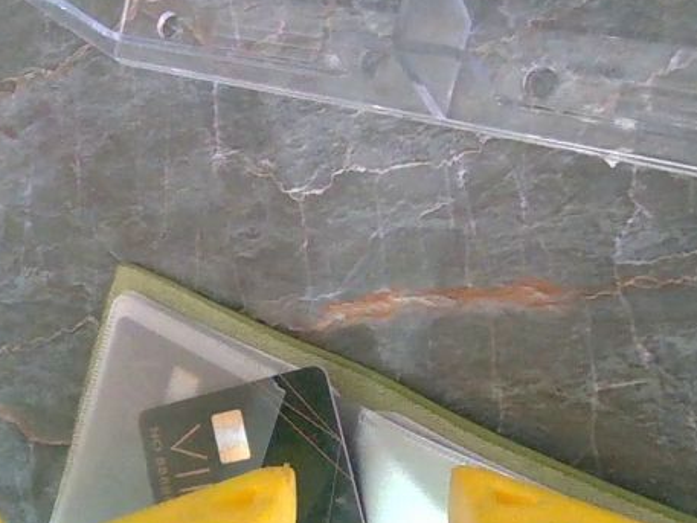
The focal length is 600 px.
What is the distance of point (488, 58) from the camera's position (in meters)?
0.121

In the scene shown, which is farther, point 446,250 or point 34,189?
point 34,189

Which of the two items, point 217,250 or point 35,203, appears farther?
point 35,203

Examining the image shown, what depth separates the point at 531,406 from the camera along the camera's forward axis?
116mm

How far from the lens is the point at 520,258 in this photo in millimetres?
118

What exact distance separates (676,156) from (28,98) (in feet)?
0.588

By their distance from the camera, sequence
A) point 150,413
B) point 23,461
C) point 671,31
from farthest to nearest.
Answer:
point 23,461 → point 150,413 → point 671,31

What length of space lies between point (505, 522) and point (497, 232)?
0.063m

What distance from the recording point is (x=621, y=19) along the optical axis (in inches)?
4.31

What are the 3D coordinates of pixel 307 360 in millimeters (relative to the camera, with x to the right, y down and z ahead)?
(-9, 22, 135)

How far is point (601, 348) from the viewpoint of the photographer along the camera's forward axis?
0.362 feet

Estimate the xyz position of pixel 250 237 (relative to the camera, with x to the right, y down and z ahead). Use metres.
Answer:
(-0.024, -0.006, 0.147)

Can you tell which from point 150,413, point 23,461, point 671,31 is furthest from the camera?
point 23,461

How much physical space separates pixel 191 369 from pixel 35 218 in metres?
0.081

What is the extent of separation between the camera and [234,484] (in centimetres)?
8.3

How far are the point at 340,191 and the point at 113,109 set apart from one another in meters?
0.077

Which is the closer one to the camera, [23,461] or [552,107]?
[552,107]

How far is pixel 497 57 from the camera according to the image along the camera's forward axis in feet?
0.393

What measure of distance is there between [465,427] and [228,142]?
3.52 inches

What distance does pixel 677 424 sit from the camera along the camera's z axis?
0.342 feet

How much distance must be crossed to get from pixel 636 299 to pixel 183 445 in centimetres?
10.4

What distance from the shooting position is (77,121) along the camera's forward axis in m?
0.176

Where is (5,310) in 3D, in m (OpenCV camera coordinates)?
(-0.107, 0.015, 0.189)
